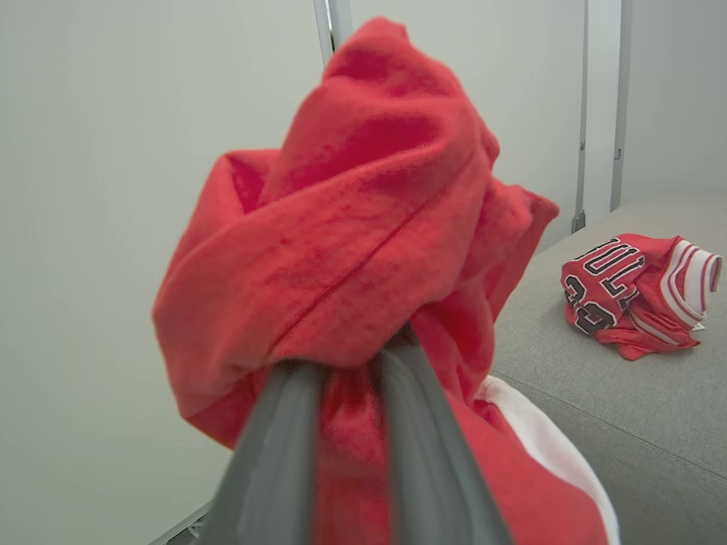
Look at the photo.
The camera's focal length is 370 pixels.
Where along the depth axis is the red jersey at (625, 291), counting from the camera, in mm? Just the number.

445

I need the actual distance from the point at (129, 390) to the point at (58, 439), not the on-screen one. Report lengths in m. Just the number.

0.107

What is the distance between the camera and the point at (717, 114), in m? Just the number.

0.973

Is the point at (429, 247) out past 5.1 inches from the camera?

No.

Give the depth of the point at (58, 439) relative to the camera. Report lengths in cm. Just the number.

51.5

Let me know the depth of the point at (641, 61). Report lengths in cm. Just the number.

106.3

